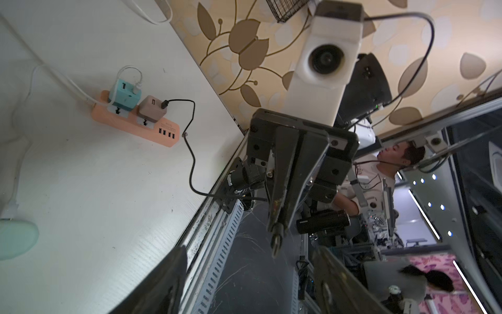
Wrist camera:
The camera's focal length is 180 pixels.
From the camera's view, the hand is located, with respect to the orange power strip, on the right.
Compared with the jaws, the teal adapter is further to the left in the image.
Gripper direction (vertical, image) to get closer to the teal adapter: up.
